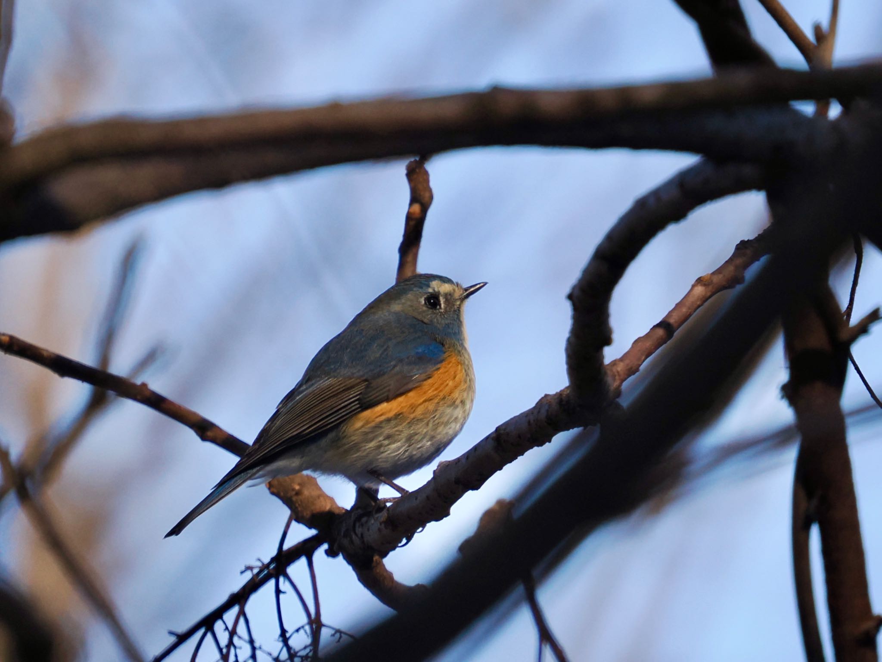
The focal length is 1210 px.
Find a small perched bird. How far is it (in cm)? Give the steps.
Location: (372, 395)
Endpoints: (166, 536), (483, 284)
Size in the image = sqrt((483 - 166)^2 + (536 - 284)^2) = 405 px
True size: about 12.8 cm
Depth = focal length * true size / size in the image = 1210 * 12.8 / 405 = 38.2 cm
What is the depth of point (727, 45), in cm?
26.7
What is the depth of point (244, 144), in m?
0.202
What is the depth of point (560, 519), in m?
0.182
